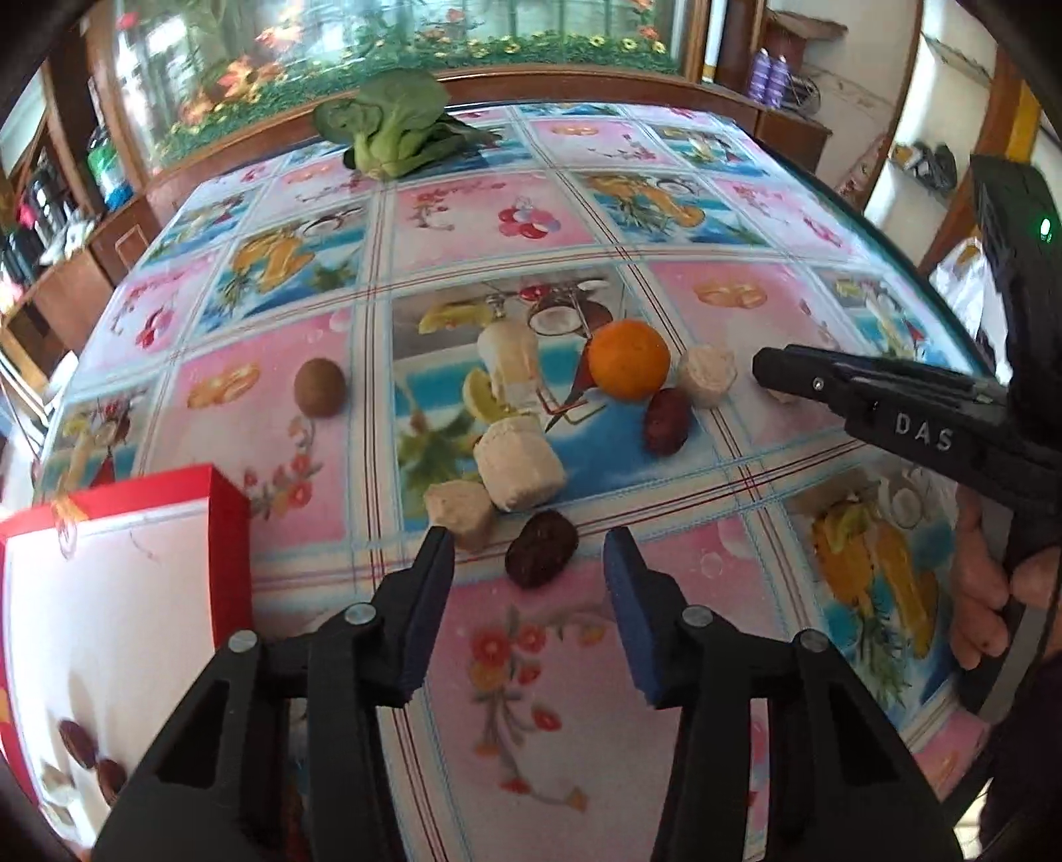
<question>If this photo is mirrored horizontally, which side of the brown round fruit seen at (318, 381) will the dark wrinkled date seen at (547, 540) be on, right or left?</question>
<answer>Left.</answer>
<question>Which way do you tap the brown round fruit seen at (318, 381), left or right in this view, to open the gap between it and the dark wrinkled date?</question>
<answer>Left.</answer>
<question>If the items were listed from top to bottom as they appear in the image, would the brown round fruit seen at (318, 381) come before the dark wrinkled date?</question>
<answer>Yes.</answer>
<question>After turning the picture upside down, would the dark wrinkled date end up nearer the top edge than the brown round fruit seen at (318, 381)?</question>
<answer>Yes.</answer>
